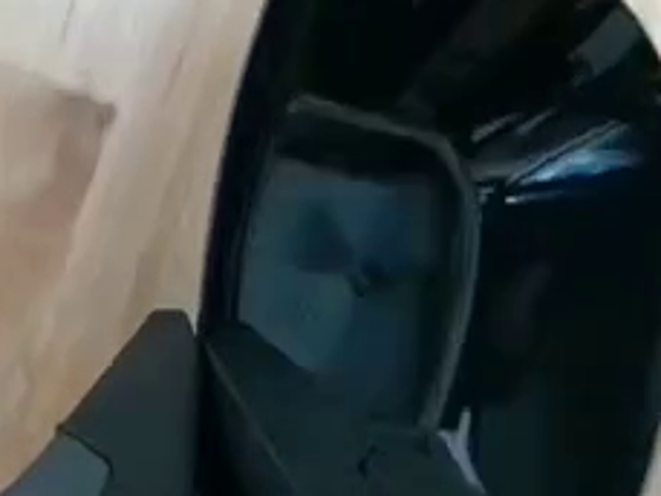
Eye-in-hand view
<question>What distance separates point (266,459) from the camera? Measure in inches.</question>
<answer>3.0</answer>
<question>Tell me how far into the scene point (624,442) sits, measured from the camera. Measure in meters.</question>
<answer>0.159</answer>
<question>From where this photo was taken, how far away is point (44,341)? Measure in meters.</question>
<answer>0.132</answer>
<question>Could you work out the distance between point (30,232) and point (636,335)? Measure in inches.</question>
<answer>3.7</answer>
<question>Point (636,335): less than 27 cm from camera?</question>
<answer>Yes.</answer>
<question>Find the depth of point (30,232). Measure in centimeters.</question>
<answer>13.1</answer>
